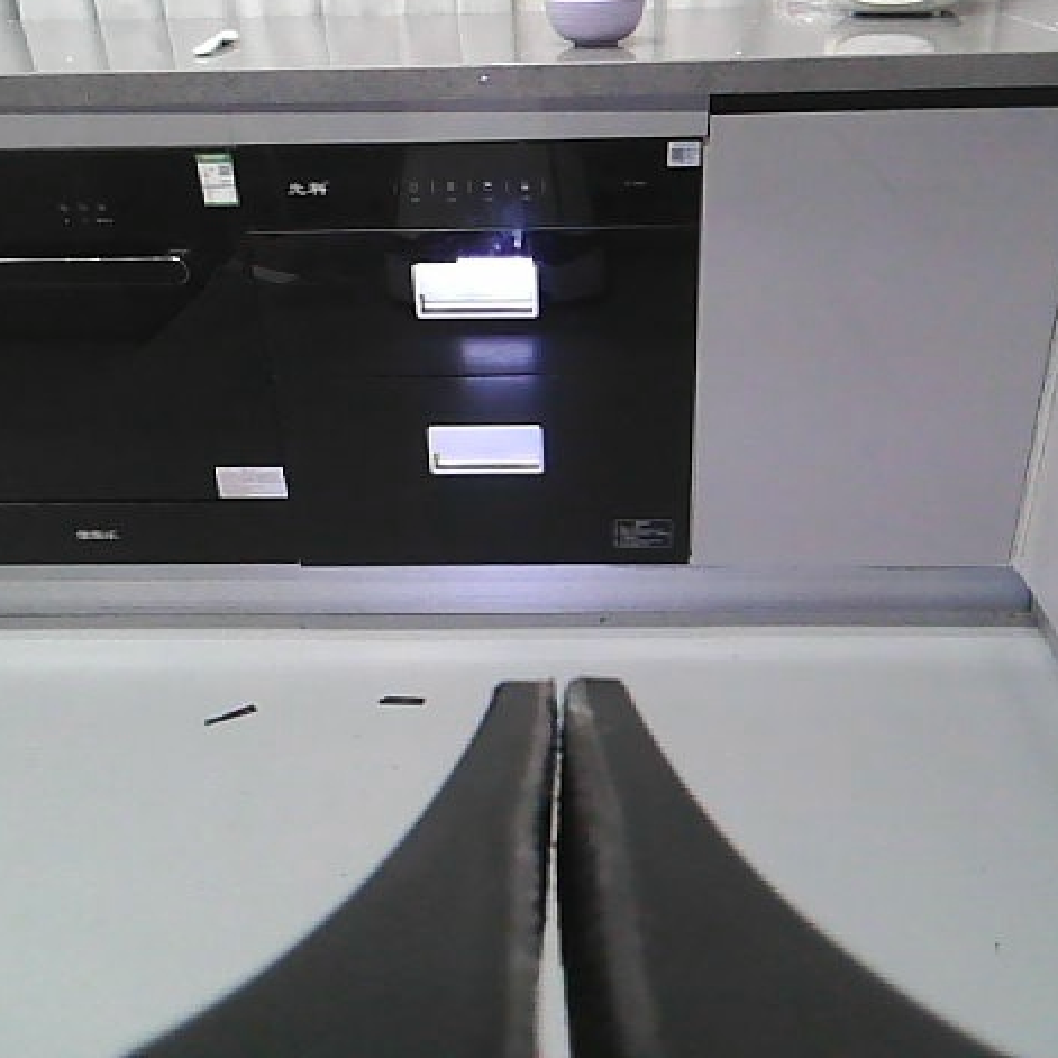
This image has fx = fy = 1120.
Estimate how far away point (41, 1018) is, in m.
1.118
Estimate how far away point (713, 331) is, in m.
1.489
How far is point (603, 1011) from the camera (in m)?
0.074
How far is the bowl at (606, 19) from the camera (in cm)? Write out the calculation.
Physical size ~ 11.3 cm
Opposite edges: (549, 19), (639, 19)
Apparent size = 639 - 549 = 90 px
Depth = focal length * physical size / apparent size = 1120 * 11.3 / 90 = 140.6 cm
